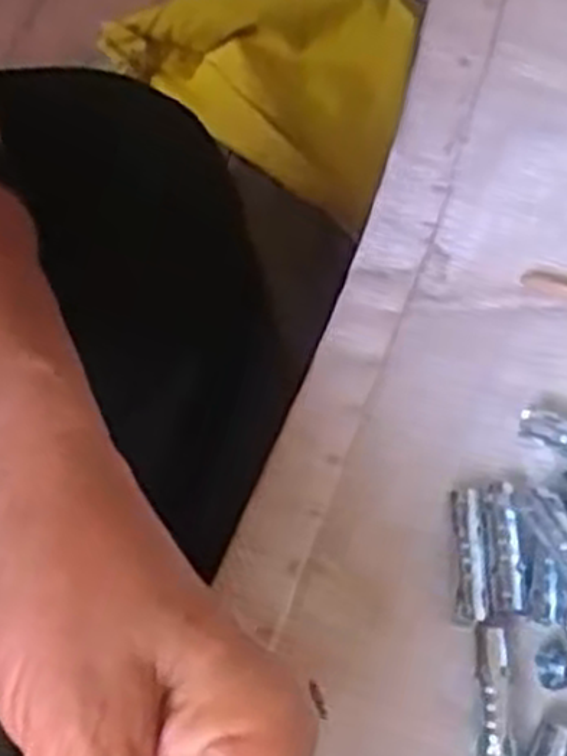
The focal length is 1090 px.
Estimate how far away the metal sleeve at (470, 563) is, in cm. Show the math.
Endpoints: (466, 486), (472, 625)
Actual size ≈ 4.0 cm
Size in pixels = √((472 − 466)² + (625 − 486)²) = 139 px
Distance = focal length × actual size ÷ size in pixels = 1090 × 4.0 ÷ 139 = 31.4 cm
